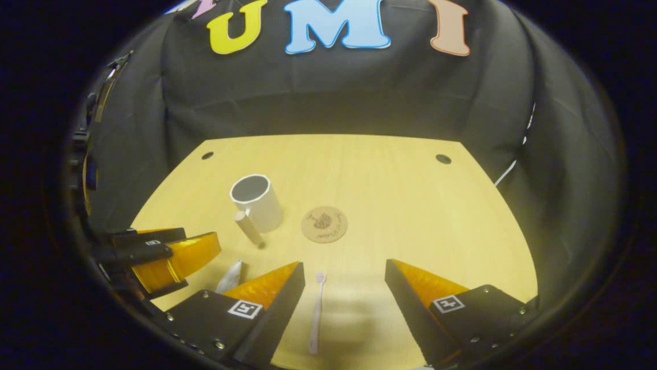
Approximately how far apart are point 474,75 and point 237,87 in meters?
0.899

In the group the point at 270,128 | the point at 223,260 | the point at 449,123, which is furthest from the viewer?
the point at 270,128

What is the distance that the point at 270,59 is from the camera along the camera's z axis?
1.666ft

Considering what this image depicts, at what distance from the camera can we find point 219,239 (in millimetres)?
332

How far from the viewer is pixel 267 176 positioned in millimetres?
500

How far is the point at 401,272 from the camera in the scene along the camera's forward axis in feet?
0.386

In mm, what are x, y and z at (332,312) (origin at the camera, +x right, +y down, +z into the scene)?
(1, 218, 215)

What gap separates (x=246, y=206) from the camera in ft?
0.931

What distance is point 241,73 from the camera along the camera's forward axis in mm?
555

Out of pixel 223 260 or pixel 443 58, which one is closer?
pixel 223 260

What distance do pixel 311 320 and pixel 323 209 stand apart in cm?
24.9

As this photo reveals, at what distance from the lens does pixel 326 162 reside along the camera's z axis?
1.770 feet

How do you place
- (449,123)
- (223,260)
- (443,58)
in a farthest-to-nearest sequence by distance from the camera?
1. (449,123)
2. (443,58)
3. (223,260)

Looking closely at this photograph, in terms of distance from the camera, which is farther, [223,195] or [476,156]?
[476,156]

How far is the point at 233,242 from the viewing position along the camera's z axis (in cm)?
32.7

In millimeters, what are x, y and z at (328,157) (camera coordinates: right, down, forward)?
(-1, -95, 557)

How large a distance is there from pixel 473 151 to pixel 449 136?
0.122m

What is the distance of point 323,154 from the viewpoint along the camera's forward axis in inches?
22.61

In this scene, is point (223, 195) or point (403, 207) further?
point (223, 195)

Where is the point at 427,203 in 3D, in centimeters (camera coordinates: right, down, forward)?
(22.4, 4.8, 37.7)

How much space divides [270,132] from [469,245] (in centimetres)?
80.8

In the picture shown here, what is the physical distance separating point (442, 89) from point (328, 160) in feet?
1.541

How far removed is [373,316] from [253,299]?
21.6 centimetres
